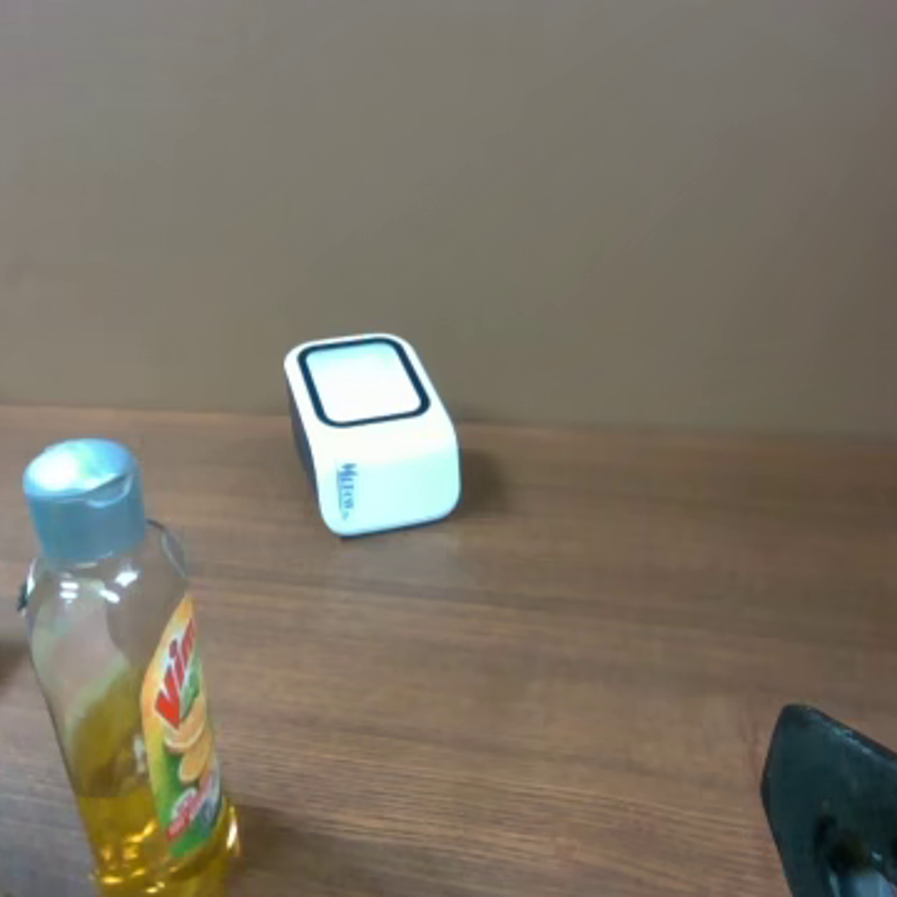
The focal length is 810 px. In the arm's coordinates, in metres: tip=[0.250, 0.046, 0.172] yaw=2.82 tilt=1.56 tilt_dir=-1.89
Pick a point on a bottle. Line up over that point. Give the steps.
Bottle: at (110, 609)
Going straight down, the gripper lands: below the image
Gap right in the image ≈ -0.077 m
Gap up in the image ≈ 0.114 m
Image right, in the arm's axes = (cos(yaw), sin(yaw)) = (cos(2.82), sin(2.82)) = (-0.949, 0.316)
Image up, in the arm's axes = (-sin(yaw), cos(yaw)) = (-0.316, -0.949)
Move = gap right * image right + gap up * image up = -0.077 * (-0.949, 0.316) + 0.114 * (-0.316, -0.949) = (0.037, -0.133) m
Target = tip + move = (0.250, 0.046) + (0.037, -0.133) = (0.287, -0.087) m
Length of the move = sqrt(0.037^2 + (-0.133)^2) = 0.138 m
Lined up already (within 0.02 m)? 0.138 >= 0.02, so no
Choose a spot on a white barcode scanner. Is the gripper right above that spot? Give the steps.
White barcode scanner: at (374, 432)
Going straight down, the gripper lands: below the image
Gap right in the image ≈ -0.008 m
Gap up in the image ≈ 0.369 m
Image right, in the arm's axes = (cos(yaw), sin(yaw)) = (cos(2.82), sin(2.82)) = (-0.949, 0.316)
Image up, in the arm's axes = (-sin(yaw), cos(yaw)) = (-0.316, -0.949)
Move = gap right * image right + gap up * image up = -0.008 * (-0.949, 0.316) + 0.369 * (-0.316, -0.949) = (-0.109, -0.353) m
Target = tip + move = (0.250, 0.046) + (-0.109, -0.353) = (0.141, -0.307) m
Length of the move = sqrt((-0.109)^2 + (-0.353)^2) = 0.369 m
Lined up (within 0.02 m)? 0.369 >= 0.02, so no
